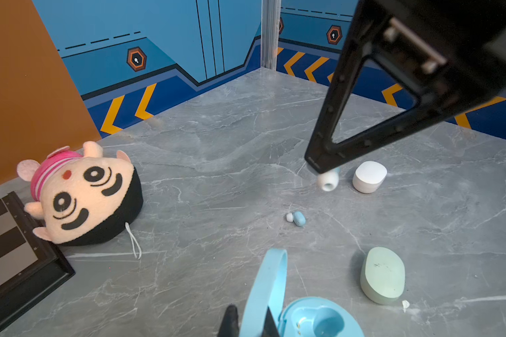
Operator: With only the camera's flash lighting them and equally reflective surfaces, which should I tell someone will look dimmer, the plush toy or the lid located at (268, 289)?
Robot: The plush toy.
Operator: To touch the lid and then the plush toy, should the gripper travel to the left or right?
Robot: Left.
Operator: In a camera frame with z pointing forward, is the z-offset from the lid to the plush toy negative or positive?
Robot: Positive.
Operator: From the camera's view, to catch the plush toy before it topples sideways into the lid, put the support on its left or right side?
Robot: Right.
